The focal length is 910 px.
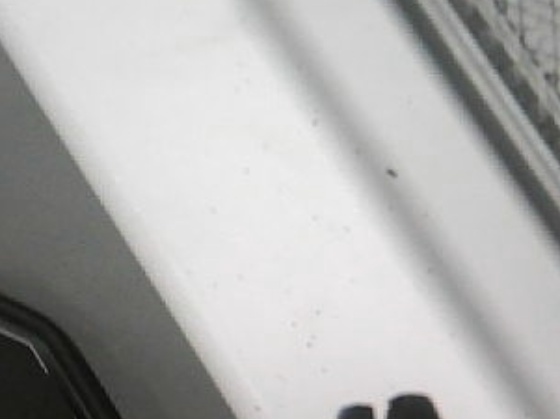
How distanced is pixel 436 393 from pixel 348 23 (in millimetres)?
96

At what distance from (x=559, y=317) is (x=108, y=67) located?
0.128m

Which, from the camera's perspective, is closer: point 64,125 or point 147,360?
point 64,125

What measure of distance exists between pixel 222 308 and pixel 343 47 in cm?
7.2

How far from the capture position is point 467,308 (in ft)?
0.719

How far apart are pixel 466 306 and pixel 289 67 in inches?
2.93

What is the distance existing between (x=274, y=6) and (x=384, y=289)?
0.256ft

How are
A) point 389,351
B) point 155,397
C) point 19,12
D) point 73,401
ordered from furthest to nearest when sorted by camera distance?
point 155,397 → point 73,401 → point 19,12 → point 389,351

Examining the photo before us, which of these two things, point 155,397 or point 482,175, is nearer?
point 482,175

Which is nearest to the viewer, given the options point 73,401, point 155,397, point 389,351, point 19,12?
point 389,351

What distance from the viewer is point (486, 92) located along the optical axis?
0.227 metres

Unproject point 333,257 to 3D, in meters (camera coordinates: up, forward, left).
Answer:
(-0.012, 0.224, -0.013)

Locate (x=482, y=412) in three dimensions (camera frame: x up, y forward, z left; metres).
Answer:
(-0.049, 0.216, -0.049)

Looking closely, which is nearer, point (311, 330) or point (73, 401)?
point (311, 330)

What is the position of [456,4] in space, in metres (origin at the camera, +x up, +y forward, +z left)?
(0.052, 0.232, -0.045)

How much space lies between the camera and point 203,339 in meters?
0.224

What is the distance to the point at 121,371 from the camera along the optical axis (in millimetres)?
980

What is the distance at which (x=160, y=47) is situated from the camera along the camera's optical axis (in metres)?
0.238

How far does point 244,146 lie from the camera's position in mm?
231

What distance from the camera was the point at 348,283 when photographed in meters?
0.223

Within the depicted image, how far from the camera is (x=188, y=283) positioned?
0.744ft

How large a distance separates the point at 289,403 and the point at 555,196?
0.270 ft

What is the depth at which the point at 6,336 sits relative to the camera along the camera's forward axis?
886mm
